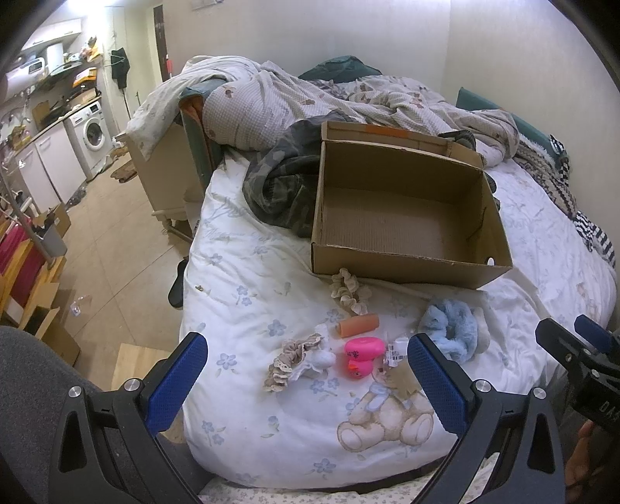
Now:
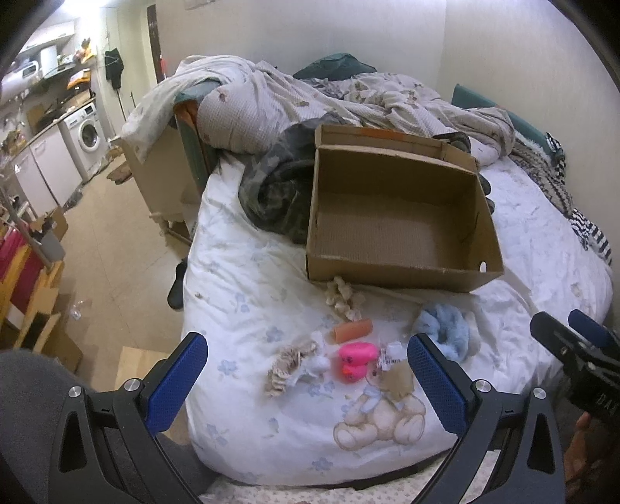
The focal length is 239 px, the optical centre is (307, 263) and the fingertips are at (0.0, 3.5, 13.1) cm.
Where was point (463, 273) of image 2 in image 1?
[471, 266]
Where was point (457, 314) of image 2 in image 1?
[465, 309]
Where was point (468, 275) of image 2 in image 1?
[477, 269]
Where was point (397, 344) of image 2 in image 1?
[405, 340]
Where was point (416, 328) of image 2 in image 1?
[424, 323]
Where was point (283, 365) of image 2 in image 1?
[285, 358]
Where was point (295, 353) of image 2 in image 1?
[298, 346]
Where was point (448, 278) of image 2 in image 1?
[456, 271]
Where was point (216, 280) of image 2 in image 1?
[218, 272]
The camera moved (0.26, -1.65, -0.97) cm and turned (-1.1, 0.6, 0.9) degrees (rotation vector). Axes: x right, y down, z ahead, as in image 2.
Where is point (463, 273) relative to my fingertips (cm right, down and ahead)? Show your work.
Same point in image 1: (471, 266)
Lens distortion: too large to triangulate
Depth ≈ 25.6 cm
Right of the camera ≈ 19.7 cm
Down from the camera ≈ 1.2 cm
Offset = (right, down, depth) - fingertips = (19.7, 1.2, 25.6) - (0.0, 3.5, 13.1) = (19.7, -2.3, 12.5) cm
Between the fingers? no
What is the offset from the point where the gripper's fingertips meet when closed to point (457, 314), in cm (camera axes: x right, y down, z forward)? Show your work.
Same point in image 1: (465, 309)
Lens distortion: too large to triangulate
Depth ≈ 27.1 cm
Right of the camera ≈ 20.2 cm
Down from the camera ≈ 6.8 cm
Offset = (right, down, depth) - fingertips = (20.2, 6.8, 27.1) - (0.0, 3.5, 13.1) = (20.2, 3.3, 14.0) cm
Between the fingers? no
